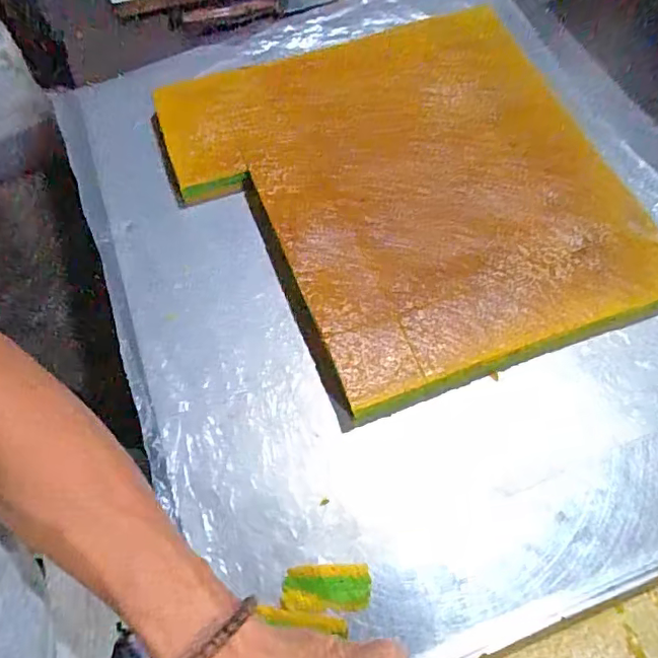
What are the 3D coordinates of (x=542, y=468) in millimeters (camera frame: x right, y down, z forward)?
(194, 127, 509)

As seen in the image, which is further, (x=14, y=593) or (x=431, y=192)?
(x=431, y=192)

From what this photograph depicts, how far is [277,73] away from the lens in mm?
657

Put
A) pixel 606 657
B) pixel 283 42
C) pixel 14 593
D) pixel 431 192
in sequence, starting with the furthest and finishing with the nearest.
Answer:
1. pixel 283 42
2. pixel 431 192
3. pixel 606 657
4. pixel 14 593

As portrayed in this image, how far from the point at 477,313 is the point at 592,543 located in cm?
22.1

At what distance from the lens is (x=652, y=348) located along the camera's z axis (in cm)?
55.5

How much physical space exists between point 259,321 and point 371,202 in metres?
0.17

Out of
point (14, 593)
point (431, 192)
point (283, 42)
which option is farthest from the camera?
point (283, 42)

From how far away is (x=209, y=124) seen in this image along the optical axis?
0.64 metres

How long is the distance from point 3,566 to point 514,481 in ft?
1.30

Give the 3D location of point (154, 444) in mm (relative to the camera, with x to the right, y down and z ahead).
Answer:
(-157, 105, 509)

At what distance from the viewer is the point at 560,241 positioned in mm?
575

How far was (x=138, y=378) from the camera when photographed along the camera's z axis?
1.735 ft

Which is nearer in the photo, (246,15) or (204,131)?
(204,131)

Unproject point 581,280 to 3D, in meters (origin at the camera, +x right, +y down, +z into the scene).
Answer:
(0.248, -0.048, 0.554)

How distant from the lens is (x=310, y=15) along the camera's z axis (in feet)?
2.39

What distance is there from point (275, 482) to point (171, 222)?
1.011 ft

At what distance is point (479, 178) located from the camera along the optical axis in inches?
24.22

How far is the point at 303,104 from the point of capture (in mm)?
635

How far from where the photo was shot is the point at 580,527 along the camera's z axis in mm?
483

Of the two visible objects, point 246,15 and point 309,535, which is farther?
point 246,15

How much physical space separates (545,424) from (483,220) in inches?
8.46

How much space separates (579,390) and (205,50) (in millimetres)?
592
